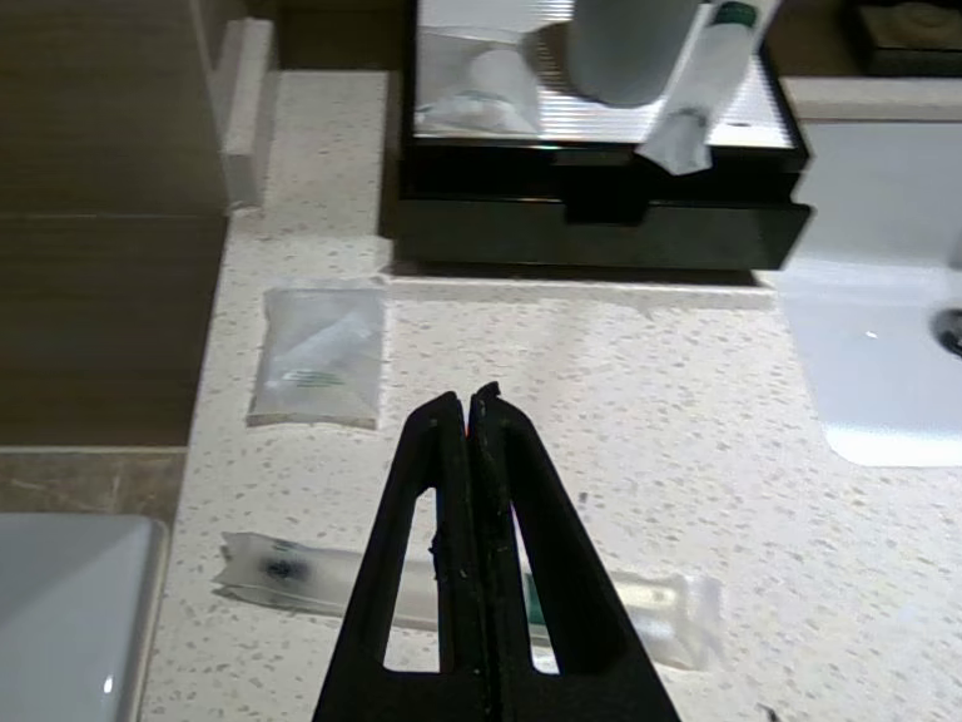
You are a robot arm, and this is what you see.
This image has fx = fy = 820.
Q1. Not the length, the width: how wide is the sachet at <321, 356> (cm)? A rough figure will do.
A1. 6cm

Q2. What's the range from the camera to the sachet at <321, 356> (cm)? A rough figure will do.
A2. 40cm

